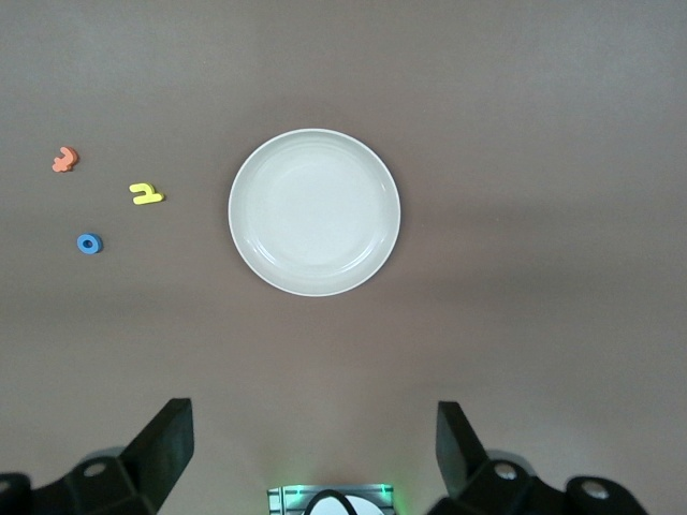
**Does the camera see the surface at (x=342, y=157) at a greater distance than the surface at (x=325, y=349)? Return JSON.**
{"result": false}

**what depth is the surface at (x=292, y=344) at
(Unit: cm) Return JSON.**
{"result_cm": 56.2}

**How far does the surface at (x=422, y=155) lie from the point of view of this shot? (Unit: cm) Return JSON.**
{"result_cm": 48.5}

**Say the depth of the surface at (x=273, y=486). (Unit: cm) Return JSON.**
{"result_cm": 64.6}

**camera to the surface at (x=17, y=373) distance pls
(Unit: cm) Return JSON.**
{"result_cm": 56.5}

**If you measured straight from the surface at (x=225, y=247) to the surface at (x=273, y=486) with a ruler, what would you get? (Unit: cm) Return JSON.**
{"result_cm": 39.5}

